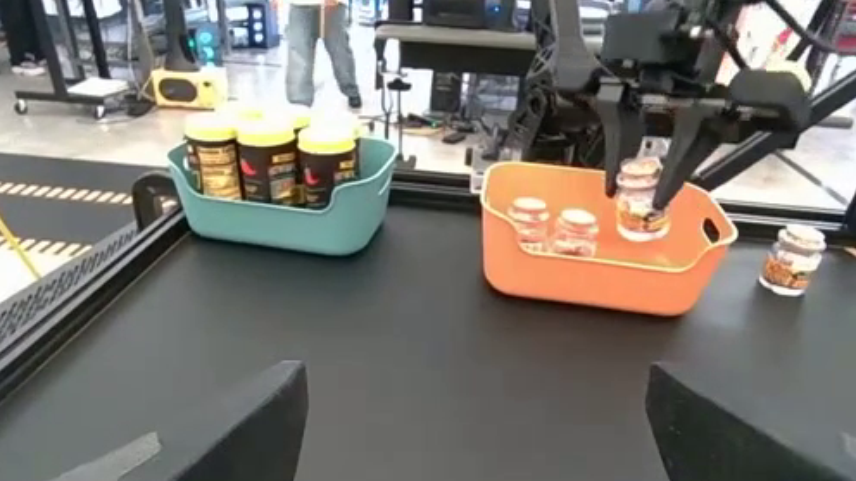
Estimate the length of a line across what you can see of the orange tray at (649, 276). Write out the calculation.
Real size ~ 19.0 cm
Edge pixels: (481, 223), (724, 255)
Size in the image = sqrt((724 - 481)**2 + (255 - 223)**2) = 245 px
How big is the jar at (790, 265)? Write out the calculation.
Real size ~ 6.7 cm
Edge pixels: (777, 294), (809, 226)
Size in the image = sqrt((809 - 777)**2 + (294 - 226)**2) = 75 px
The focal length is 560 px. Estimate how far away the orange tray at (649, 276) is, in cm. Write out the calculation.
Depth = focal length * real size / size in the image = 560 * 19.0 / 245 = 43.4 cm
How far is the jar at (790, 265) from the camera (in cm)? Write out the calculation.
Depth = focal length * real size / size in the image = 560 * 6.7 / 75 = 50.0 cm
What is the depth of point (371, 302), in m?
0.472
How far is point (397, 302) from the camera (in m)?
0.475
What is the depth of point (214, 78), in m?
3.706
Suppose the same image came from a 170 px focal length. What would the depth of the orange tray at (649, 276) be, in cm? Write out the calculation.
Depth = focal length * real size / size in the image = 170 * 19.0 / 245 = 13.2 cm
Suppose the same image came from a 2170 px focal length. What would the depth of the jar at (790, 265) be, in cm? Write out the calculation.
Depth = focal length * real size / size in the image = 2170 * 6.7 / 75 = 193.9 cm
